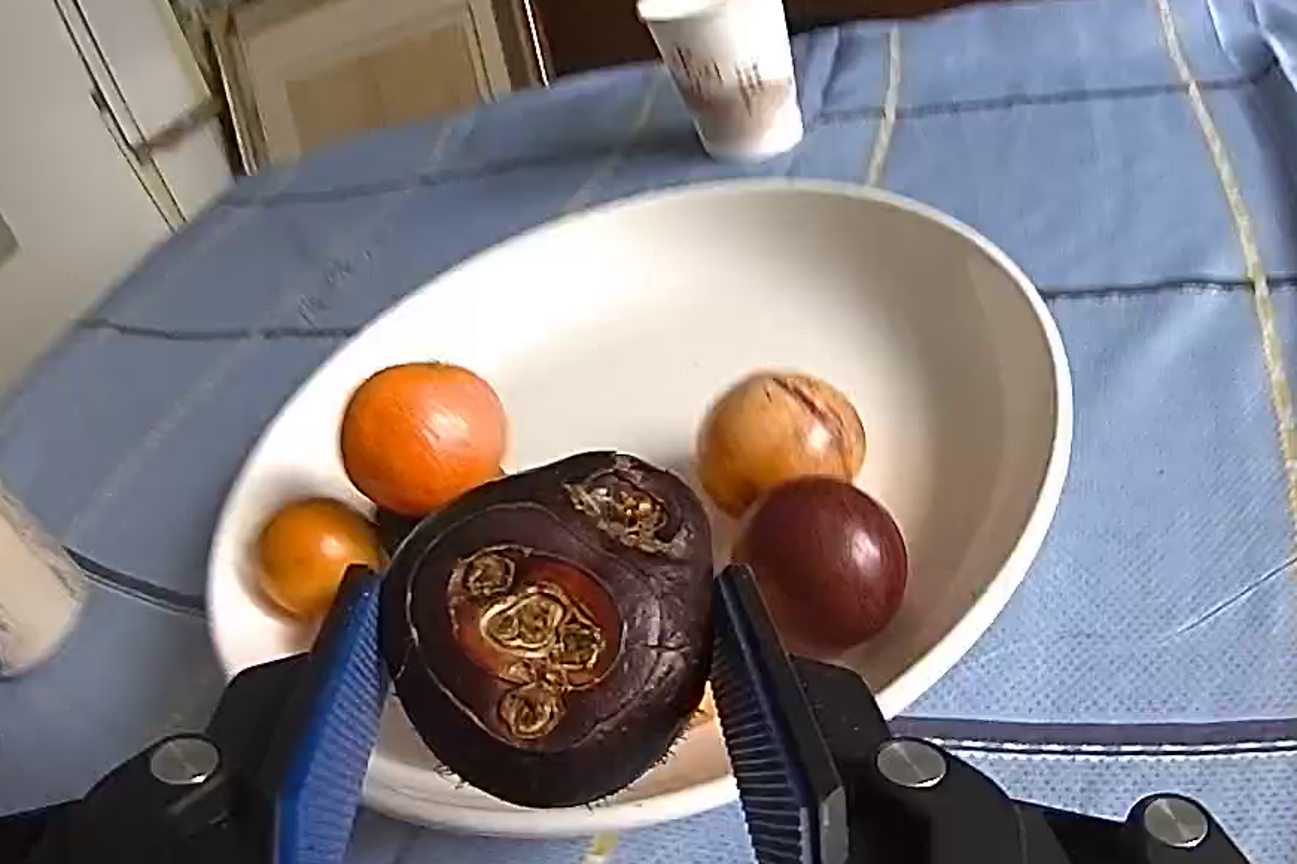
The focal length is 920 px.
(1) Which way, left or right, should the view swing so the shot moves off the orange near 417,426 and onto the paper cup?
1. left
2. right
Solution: 2
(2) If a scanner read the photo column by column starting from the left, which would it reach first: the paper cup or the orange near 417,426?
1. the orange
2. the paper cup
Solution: 1
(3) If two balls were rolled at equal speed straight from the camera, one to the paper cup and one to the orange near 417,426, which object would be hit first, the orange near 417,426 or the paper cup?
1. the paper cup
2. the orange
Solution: 2
